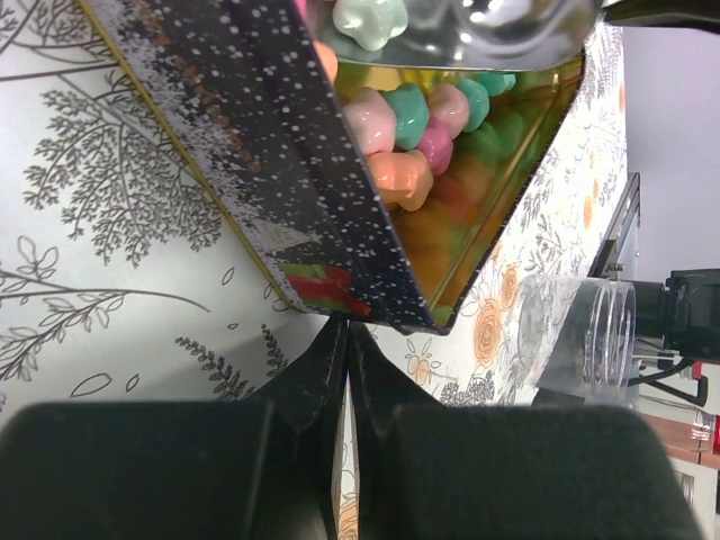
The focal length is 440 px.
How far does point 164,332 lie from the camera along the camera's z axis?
0.11 metres

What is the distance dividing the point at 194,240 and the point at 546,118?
15.4 centimetres

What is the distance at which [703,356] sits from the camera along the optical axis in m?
0.42

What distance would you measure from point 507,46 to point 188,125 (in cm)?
10.2

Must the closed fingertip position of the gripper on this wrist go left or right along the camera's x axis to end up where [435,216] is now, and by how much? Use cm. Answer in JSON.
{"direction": "right", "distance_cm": 3.1}

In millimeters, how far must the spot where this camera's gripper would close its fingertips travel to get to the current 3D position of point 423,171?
60

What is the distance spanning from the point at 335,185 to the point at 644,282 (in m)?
0.49

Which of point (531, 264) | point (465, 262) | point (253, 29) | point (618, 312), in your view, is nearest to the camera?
point (253, 29)

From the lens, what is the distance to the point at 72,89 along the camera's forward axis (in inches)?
3.71

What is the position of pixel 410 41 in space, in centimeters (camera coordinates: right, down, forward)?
(1.8, -6.9, 13.0)

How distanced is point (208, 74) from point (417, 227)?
0.09 m

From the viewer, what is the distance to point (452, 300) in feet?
0.42

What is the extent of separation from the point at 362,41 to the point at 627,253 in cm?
66.4

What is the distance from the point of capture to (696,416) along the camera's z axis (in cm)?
73.5

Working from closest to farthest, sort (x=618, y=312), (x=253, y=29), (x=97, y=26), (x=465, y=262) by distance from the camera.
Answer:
(x=253, y=29)
(x=97, y=26)
(x=465, y=262)
(x=618, y=312)

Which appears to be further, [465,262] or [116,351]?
[465,262]

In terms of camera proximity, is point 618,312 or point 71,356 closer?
point 71,356

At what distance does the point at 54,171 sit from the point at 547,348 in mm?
288

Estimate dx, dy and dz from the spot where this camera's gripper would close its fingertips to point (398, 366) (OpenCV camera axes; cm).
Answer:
(2.3, 2.3, 4.9)

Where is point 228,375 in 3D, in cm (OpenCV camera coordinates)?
(-3.6, 3.0, 13.0)

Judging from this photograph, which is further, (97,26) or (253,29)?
(97,26)

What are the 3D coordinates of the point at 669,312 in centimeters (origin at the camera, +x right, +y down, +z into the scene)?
(32.1, 3.8, 43.9)

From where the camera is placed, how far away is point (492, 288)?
10.76 inches

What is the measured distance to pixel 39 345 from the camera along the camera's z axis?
0.09 meters

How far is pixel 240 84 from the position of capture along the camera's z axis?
82mm

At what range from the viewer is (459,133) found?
0.616ft

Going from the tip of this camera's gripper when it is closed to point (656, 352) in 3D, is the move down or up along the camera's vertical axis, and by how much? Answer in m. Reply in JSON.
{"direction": "down", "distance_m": 0.066}
